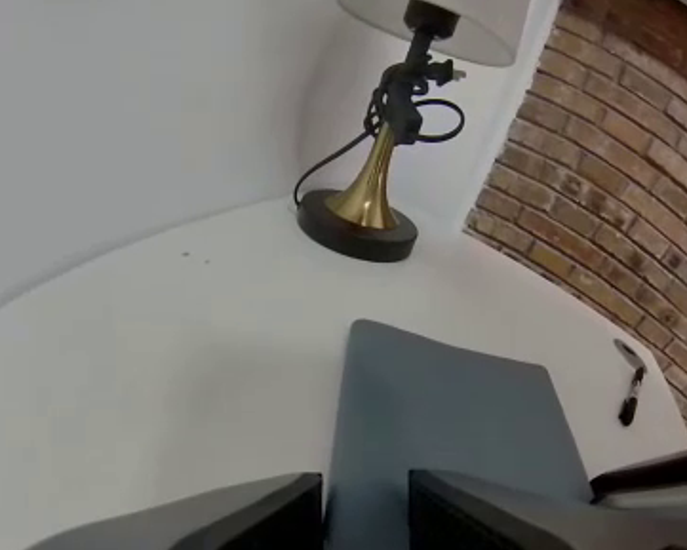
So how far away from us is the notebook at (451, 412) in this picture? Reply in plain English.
The camera is 0.124 m from the notebook at (451, 412).
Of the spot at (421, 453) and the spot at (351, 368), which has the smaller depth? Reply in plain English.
The spot at (421, 453) is nearer.
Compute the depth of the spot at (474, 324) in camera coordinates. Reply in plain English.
Its depth is about 0.235 m.
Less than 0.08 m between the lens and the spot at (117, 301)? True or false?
False.
